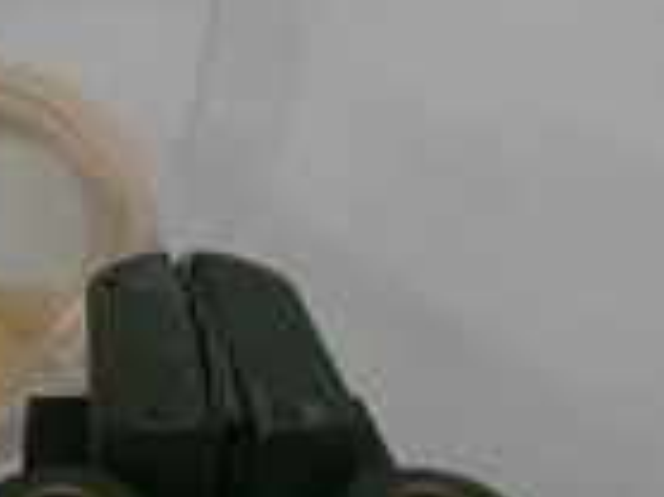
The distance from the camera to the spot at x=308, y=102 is 29.4 cm.
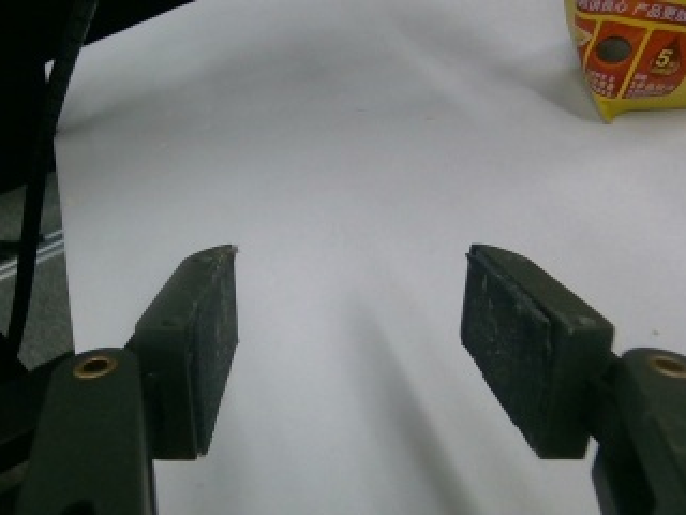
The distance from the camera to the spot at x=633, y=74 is 19.0 cm.
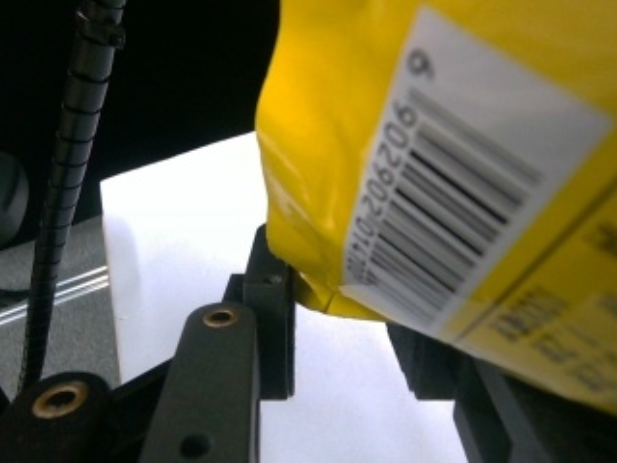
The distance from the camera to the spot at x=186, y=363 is 6.5 cm.
